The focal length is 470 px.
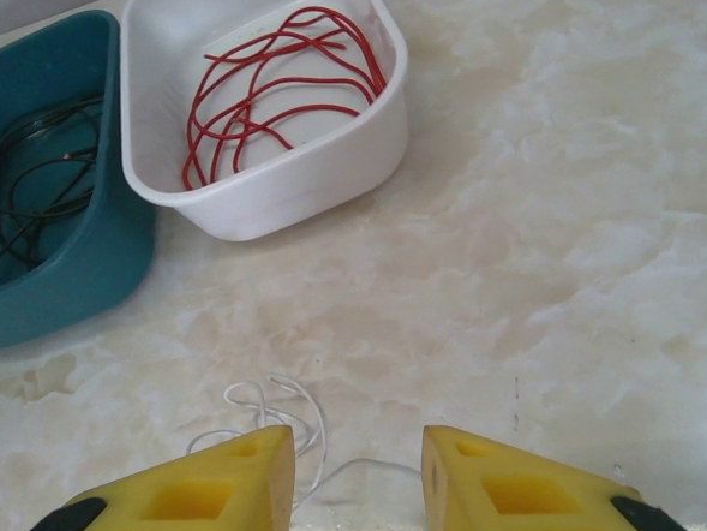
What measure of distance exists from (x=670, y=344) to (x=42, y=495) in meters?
0.319

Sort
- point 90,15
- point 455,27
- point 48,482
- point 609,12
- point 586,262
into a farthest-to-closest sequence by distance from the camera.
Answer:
point 90,15 > point 455,27 > point 609,12 > point 48,482 > point 586,262

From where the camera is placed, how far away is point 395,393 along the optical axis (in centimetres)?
22.2

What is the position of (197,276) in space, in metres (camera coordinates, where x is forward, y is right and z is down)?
(0.290, -0.096, 0.007)

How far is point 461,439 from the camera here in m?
0.083

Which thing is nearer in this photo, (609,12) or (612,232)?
(612,232)

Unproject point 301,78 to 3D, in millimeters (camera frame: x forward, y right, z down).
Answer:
(333, -36, -131)

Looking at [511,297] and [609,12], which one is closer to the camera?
[511,297]

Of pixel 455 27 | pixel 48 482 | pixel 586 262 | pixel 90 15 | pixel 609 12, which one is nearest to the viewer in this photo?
pixel 586 262

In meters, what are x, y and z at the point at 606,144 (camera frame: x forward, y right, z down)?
(0.251, 0.136, -0.065)

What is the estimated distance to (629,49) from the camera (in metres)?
0.276

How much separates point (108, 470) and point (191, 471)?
0.217 m

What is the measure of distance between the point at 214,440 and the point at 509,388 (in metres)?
0.147

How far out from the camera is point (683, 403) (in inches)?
7.33

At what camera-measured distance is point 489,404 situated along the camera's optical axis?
0.681ft

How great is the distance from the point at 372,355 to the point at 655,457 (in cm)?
12.5

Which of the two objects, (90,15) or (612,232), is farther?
(90,15)

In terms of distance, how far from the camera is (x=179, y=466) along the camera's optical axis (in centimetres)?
7.2

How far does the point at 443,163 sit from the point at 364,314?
10.1 cm

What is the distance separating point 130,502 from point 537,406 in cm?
17.9

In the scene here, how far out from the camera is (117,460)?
9.73 inches

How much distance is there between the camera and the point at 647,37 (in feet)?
0.906

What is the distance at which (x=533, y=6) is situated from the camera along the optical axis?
316 millimetres
